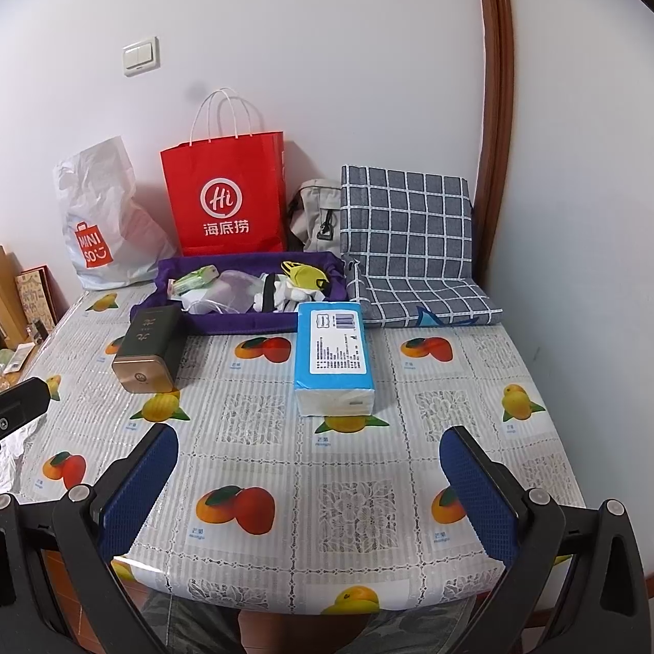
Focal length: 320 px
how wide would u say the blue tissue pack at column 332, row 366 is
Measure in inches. 3.4
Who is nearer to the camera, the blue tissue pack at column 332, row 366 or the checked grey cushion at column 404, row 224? blue tissue pack
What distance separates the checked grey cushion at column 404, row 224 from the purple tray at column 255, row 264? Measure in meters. 0.305
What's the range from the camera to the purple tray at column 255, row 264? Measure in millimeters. 631
